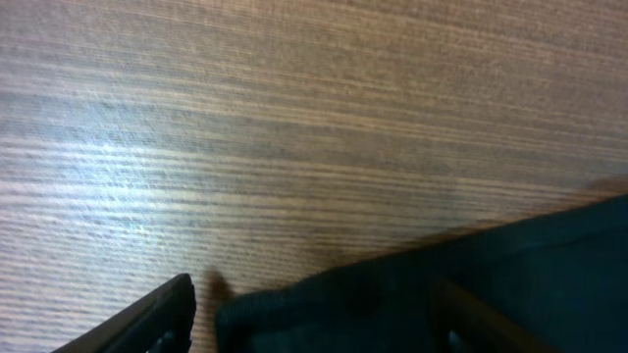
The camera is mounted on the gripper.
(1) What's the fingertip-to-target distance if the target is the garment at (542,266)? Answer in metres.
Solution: 0.100 meters
